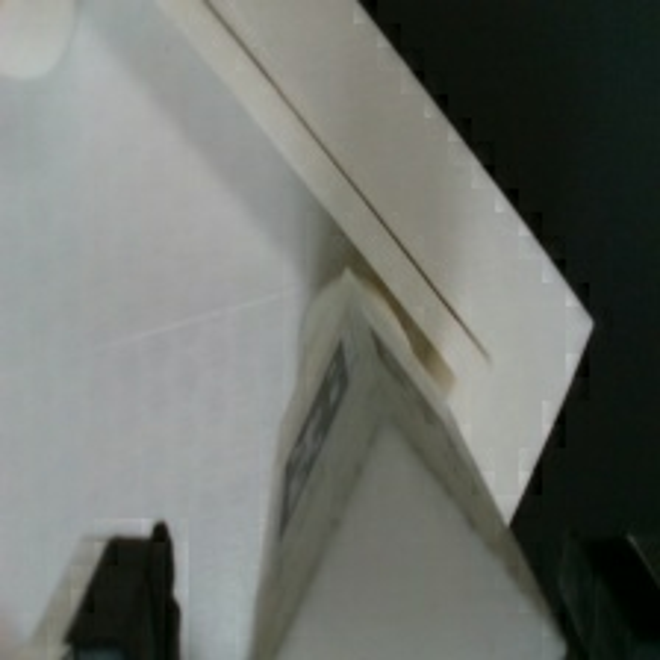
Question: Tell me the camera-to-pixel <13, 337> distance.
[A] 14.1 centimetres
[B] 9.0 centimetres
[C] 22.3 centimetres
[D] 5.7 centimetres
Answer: [A] 14.1 centimetres

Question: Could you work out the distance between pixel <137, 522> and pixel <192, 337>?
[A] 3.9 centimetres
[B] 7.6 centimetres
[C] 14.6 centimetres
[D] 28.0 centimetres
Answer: [A] 3.9 centimetres

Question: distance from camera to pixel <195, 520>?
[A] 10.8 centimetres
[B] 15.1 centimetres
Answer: [B] 15.1 centimetres

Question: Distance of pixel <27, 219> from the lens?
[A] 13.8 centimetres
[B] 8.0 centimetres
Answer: [A] 13.8 centimetres

